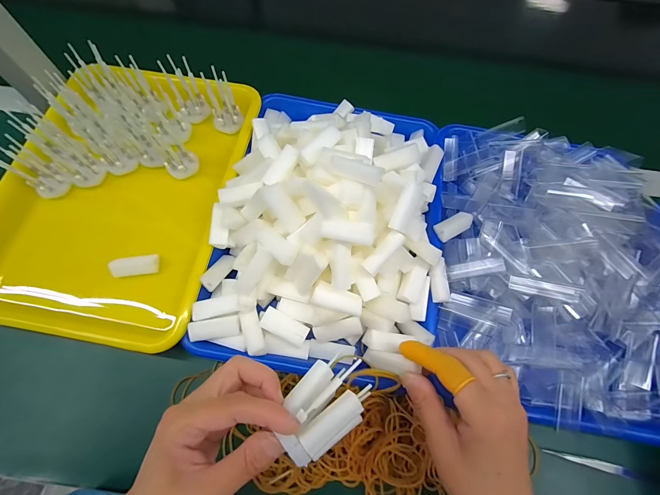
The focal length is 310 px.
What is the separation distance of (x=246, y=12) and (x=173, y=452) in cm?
148.5

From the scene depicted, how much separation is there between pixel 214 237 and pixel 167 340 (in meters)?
0.104

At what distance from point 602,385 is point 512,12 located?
5.912 feet

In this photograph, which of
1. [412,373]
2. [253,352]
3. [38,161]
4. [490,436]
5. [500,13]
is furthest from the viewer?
[500,13]

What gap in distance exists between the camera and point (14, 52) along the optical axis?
1.143ft

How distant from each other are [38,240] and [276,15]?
1.296 meters

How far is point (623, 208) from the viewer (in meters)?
0.323

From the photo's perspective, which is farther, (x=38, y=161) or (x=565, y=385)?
(x=38, y=161)

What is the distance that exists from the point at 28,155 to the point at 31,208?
0.193 ft

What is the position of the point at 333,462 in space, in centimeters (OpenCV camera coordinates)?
(0.3, 19.1, 27.4)

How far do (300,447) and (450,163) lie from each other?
0.341 m

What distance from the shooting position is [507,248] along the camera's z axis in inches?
13.19

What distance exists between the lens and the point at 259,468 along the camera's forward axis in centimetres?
19.6

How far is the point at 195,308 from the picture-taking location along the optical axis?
297 millimetres

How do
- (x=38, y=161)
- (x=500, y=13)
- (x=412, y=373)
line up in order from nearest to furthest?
(x=412, y=373), (x=38, y=161), (x=500, y=13)

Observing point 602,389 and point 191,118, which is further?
point 191,118

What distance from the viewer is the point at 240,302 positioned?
28.9cm

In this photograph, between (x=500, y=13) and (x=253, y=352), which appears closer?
(x=253, y=352)

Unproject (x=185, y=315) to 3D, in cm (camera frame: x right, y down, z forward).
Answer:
(-13.8, 6.5, 29.5)

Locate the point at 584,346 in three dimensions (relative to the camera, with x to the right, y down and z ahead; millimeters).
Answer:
(247, 96, 301)

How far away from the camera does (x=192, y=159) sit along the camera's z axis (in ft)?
1.220

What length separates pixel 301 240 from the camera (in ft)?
0.942

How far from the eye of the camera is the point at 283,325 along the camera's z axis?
0.294m
